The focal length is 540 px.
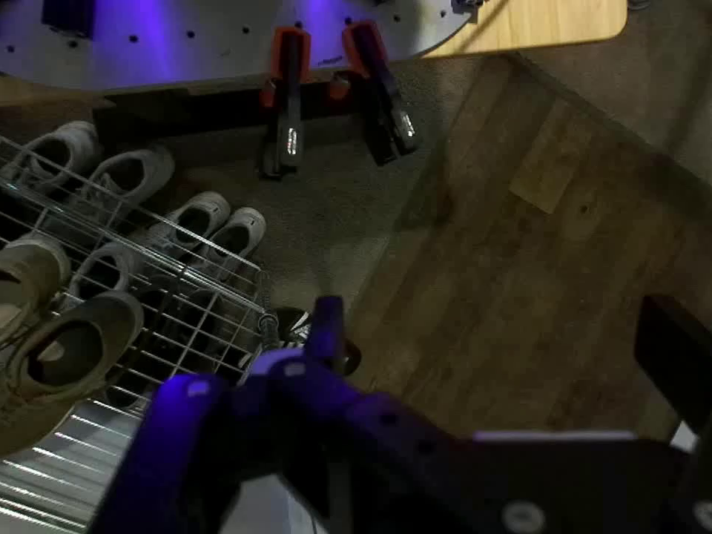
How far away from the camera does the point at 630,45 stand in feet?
4.569

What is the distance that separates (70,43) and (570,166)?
4.232 ft

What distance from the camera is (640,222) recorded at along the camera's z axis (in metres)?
1.474

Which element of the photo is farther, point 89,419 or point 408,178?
point 408,178

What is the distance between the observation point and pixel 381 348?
4.613ft

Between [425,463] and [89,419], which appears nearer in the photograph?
[425,463]

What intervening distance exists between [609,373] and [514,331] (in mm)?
332

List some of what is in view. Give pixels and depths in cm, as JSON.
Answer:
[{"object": "wooden tabletop", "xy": [546, 26], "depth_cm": 44.5}]

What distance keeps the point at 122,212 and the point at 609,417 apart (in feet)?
4.544

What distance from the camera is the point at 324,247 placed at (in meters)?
1.341

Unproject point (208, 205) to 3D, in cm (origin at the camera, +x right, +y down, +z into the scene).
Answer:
(-30.7, -12.9, 116.1)

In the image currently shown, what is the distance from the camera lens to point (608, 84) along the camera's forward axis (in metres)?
1.399

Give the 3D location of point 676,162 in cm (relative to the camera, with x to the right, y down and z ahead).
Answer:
(89.5, -29.1, 146.4)

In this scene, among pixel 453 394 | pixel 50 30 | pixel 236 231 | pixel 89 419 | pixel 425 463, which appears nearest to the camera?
pixel 425 463

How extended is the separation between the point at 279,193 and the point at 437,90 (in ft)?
1.512

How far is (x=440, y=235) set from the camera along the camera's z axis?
1.387 metres

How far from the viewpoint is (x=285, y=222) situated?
1316mm

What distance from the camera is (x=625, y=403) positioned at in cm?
154.6
